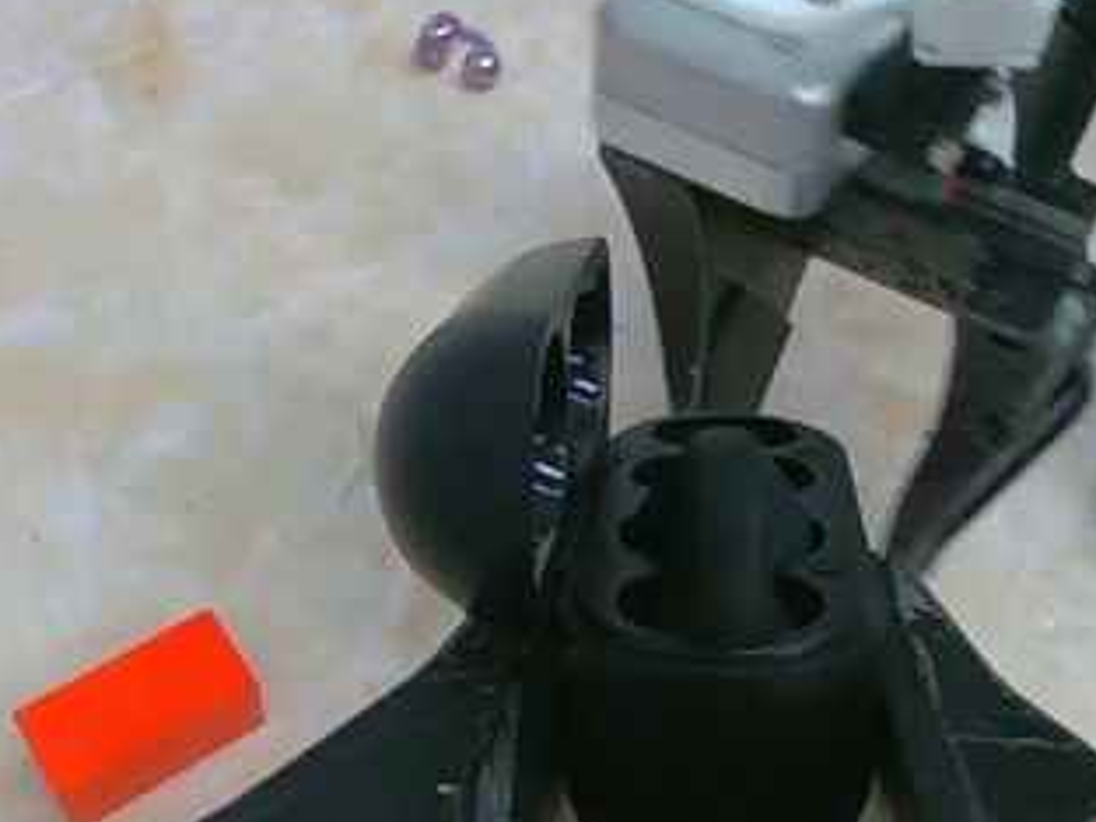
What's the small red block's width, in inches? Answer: About 1.2 in.
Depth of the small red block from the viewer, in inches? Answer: About 13.8 in.
